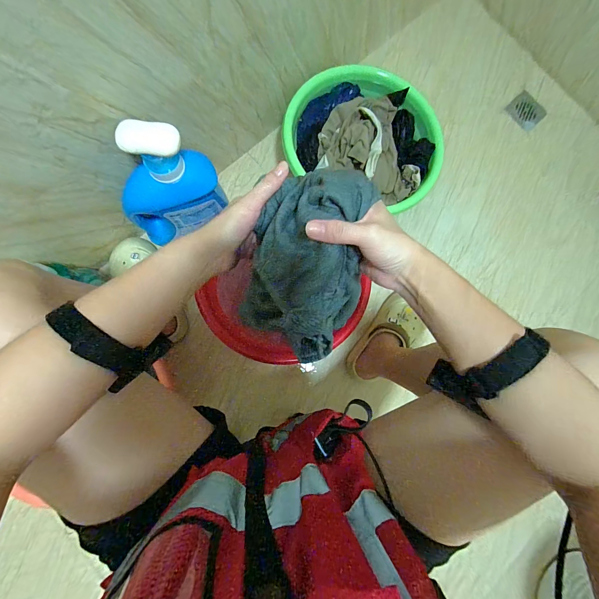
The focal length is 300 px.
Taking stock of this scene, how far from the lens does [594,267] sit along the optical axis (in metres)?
0.81

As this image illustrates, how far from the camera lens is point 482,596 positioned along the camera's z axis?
30.2 cm

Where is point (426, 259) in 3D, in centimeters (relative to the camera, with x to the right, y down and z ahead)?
(11.7, -3.7, 27.4)

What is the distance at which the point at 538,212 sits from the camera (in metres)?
0.81

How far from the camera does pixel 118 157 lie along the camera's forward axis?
49.0 centimetres

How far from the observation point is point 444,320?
268mm

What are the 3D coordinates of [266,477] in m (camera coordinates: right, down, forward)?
(-0.038, 0.208, 0.348)

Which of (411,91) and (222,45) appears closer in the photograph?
(222,45)

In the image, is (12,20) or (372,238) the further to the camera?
(12,20)

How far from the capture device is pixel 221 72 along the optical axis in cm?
51.7

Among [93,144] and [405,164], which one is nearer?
[93,144]

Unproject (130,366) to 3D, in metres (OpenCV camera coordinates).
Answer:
(-0.149, 0.059, 0.262)

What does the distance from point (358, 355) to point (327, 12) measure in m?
0.72

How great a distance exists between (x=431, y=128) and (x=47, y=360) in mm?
802

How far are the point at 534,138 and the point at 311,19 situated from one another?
2.226 feet

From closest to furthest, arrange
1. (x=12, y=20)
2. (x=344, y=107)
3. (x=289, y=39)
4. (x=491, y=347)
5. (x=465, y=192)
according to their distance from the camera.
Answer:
1. (x=491, y=347)
2. (x=12, y=20)
3. (x=289, y=39)
4. (x=344, y=107)
5. (x=465, y=192)

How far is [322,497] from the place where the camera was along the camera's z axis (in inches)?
11.39

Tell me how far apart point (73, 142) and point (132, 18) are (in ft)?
0.59

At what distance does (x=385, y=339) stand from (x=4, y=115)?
706 mm

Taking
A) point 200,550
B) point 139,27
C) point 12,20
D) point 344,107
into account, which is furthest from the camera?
point 344,107

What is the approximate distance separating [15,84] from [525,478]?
68.6cm

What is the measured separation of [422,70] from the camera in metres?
0.81

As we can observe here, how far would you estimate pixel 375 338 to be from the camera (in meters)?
0.70
